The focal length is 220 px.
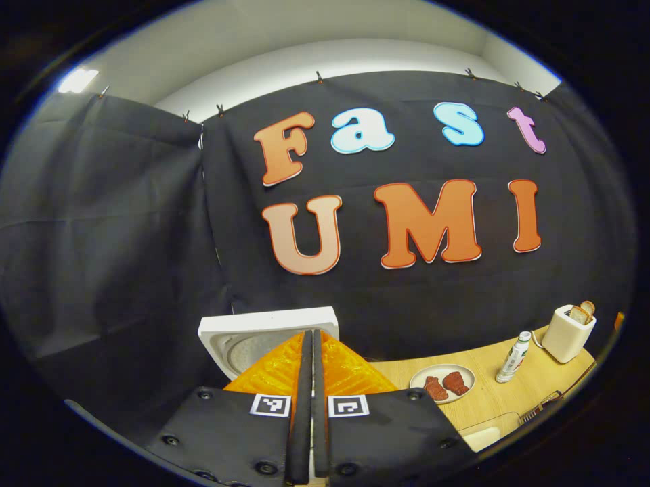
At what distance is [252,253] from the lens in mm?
885

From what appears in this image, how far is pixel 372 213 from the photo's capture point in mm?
696

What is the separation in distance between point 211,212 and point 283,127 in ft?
1.848

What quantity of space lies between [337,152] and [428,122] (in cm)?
37.8

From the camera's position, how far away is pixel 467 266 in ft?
2.008

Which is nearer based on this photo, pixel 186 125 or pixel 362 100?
pixel 362 100

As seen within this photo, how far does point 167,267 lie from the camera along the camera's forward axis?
63.9 cm

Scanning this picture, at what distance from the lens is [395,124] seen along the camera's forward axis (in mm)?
648

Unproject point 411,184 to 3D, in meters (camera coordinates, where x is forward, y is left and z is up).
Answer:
(0.647, -0.284, 0.217)

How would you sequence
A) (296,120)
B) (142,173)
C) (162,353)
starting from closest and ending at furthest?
(162,353) → (142,173) → (296,120)

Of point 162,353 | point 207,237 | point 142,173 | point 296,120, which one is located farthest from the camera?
point 207,237

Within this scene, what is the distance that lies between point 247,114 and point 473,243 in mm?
1160

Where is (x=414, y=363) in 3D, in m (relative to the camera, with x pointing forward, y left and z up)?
(0.612, -0.324, -0.481)

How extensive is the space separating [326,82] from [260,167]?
55.0cm

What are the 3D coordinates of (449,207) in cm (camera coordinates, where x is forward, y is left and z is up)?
(61.3, -40.8, 13.4)

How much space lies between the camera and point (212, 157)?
91.4cm

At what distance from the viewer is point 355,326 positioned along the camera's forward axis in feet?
2.497

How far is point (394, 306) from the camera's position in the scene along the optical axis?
70.6 centimetres

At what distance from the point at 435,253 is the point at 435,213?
149mm

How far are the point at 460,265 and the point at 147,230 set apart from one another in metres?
1.093

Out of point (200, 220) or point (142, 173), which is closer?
point (142, 173)

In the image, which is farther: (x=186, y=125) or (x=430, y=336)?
(x=186, y=125)

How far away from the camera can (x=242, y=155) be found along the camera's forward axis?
85.7cm
